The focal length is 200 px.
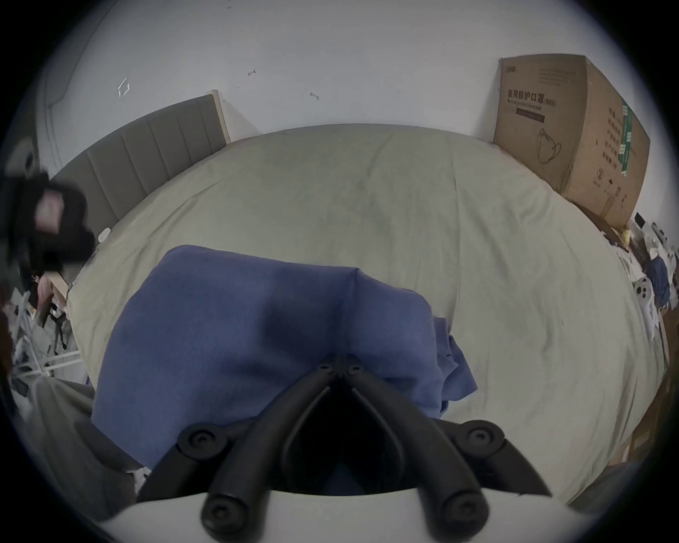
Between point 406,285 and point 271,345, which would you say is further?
point 406,285

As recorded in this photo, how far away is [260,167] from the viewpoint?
0.408 meters

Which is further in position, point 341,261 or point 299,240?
point 299,240

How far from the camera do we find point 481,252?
175mm

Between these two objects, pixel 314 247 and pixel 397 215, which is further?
pixel 397 215

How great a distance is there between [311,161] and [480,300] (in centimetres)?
39.8

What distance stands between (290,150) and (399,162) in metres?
0.312

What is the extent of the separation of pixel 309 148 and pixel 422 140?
0.354 m

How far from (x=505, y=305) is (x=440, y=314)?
66 mm

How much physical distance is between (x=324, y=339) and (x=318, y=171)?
31.8 cm

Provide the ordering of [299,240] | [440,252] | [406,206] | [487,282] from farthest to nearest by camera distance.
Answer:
[406,206] → [299,240] → [440,252] → [487,282]

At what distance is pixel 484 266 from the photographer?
0.163 m

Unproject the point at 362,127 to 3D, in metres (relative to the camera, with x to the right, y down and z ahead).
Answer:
(0.097, -0.595, 0.690)

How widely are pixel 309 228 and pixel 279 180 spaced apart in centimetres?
17.5

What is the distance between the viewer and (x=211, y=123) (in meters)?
0.778

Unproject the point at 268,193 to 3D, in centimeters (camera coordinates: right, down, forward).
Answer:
(-11.4, -12.6, 29.6)

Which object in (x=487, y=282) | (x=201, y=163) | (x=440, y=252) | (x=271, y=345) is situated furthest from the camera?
(x=201, y=163)

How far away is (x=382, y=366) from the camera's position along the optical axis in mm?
98

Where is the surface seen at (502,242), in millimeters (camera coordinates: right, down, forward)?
(191, -35, 183)

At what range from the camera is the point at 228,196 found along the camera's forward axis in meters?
0.313

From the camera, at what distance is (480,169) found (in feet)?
1.131

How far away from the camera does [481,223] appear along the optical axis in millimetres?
208

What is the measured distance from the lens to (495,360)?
10.8 cm
